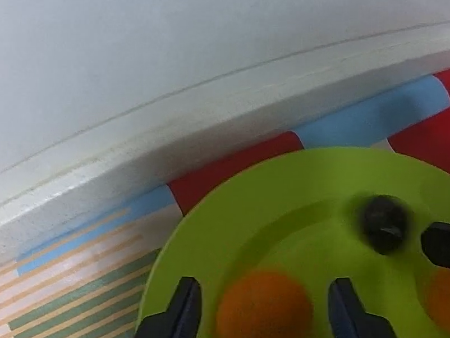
The breadth of the dark round fruit is about 0.028 m.
In the depth comparison of the dark round fruit and the large orange, the closer one is the large orange.
